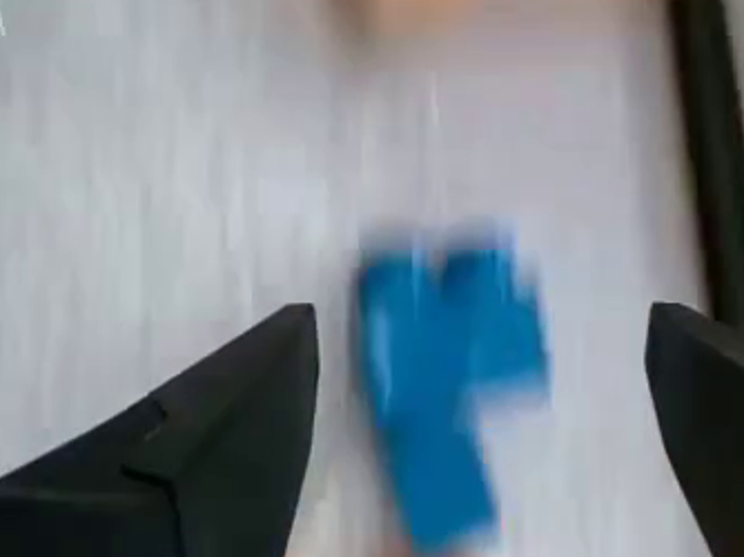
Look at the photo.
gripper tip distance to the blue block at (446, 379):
0.14 m
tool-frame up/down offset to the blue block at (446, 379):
0.08 m down
